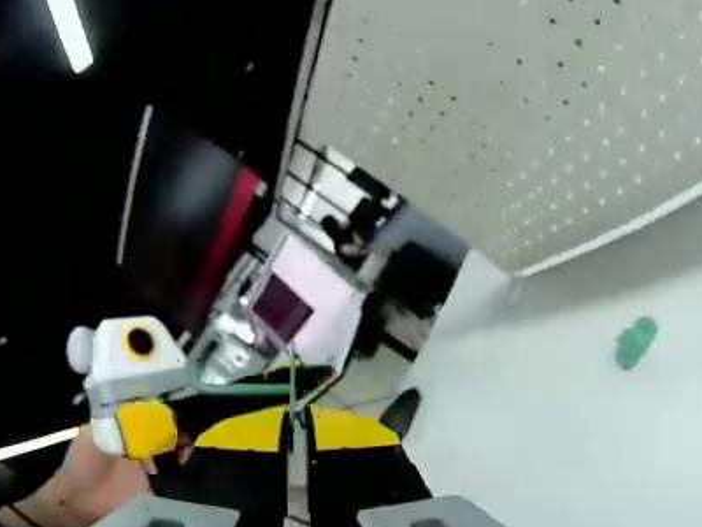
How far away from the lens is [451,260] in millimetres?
2663

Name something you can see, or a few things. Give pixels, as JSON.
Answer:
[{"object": "thin green wire hook", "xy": [258, 389]}]

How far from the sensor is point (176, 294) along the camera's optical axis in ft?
3.181

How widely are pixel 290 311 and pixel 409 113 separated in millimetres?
733

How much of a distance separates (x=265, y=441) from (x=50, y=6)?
1890 millimetres

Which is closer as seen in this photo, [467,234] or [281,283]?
[467,234]

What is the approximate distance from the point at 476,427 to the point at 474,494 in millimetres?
89

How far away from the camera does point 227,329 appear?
5.485 metres

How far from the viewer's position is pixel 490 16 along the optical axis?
0.746 ft

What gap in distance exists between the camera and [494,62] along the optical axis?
0.262 meters

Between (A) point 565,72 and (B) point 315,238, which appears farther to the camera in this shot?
(B) point 315,238

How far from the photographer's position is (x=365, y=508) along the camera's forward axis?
0.061 metres

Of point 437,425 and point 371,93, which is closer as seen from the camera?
point 371,93

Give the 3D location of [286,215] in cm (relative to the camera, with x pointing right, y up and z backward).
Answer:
(-111.5, 84.3, -640.7)

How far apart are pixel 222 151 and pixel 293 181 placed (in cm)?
555.9

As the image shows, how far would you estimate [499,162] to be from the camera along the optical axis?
0.355 meters

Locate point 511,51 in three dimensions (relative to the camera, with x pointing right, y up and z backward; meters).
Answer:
(0.136, 0.164, -0.245)

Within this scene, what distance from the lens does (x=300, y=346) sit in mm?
1030
